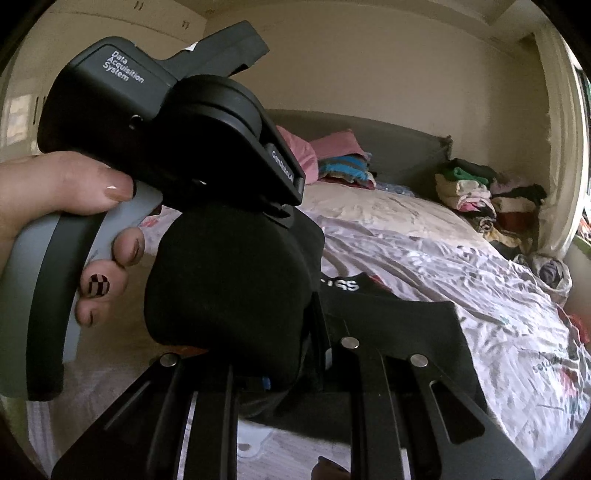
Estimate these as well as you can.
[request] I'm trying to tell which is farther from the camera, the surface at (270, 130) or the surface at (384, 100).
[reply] surface at (384, 100)
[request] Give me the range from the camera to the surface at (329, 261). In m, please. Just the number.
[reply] 0.426
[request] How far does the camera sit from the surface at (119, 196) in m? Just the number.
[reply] 0.064
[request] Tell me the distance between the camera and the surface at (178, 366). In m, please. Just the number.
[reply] 0.061
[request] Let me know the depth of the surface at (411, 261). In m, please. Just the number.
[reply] 0.466
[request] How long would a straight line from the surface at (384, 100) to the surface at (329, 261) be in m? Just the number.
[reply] 2.081
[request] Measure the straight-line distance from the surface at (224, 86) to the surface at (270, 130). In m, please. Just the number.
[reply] 0.036
